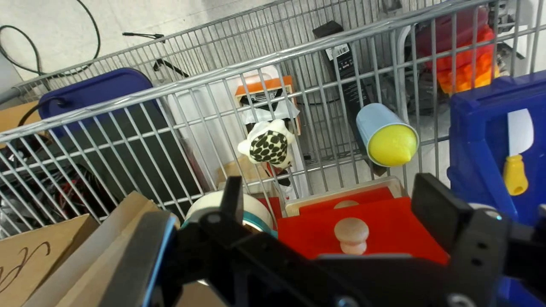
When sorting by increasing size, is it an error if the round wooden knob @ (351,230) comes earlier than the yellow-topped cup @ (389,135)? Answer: no
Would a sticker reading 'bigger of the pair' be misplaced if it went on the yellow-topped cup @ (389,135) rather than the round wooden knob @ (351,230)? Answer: no
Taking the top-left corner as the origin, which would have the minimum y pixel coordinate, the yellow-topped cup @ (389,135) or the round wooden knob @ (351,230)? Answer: the yellow-topped cup
